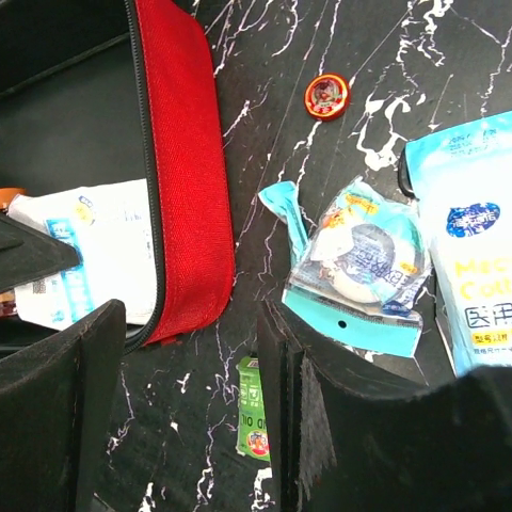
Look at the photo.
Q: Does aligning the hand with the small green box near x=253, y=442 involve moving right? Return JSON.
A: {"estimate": true}
